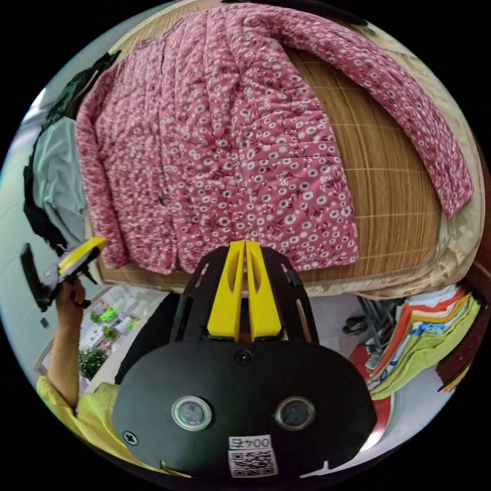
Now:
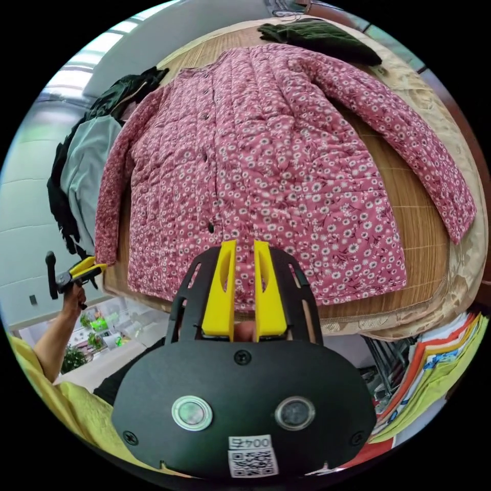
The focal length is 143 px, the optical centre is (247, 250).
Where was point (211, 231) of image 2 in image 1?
[163, 204]
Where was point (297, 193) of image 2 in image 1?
[233, 161]
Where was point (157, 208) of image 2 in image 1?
[118, 185]
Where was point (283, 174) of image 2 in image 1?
[218, 142]
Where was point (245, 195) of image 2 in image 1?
[182, 168]
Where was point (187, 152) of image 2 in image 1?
[136, 128]
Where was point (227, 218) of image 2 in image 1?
[172, 192]
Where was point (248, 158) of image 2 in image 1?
[184, 129]
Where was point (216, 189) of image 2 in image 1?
[161, 164]
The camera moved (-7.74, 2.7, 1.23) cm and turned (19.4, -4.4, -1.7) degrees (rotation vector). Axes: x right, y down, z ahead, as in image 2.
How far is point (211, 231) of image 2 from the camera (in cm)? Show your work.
Match in image 1: (163, 204)
Lens distortion: too large to triangulate
Estimated depth ≈ 25.0 cm
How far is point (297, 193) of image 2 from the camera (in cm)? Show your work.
Match in image 1: (233, 161)
Lens distortion: too large to triangulate
Estimated depth ≈ 19.8 cm
